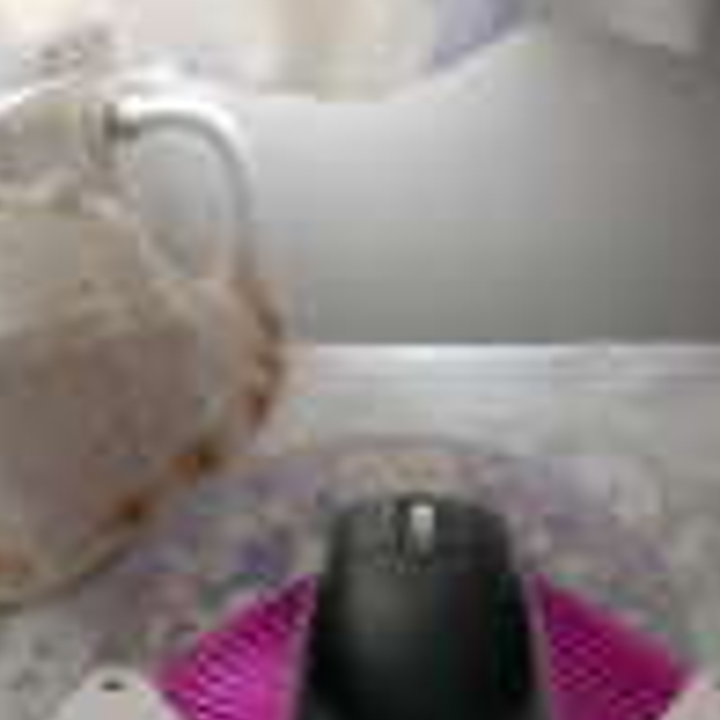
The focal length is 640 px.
Q1. What's the 3D distance point (606, 216) to point (55, 400)?
A1. 19.0 inches

Q2. What distance separates point (25, 444) from the camera?
A2. 8.3 inches

Q3. Estimate the distance between the camera and point (3, 437).
A3. 8.0 inches

Q4. What is the distance between the camera and point (606, 216)?
A4. 21.1 inches

Q5. How far is point (135, 113) located from point (3, 437)?
A5. 14.6 inches

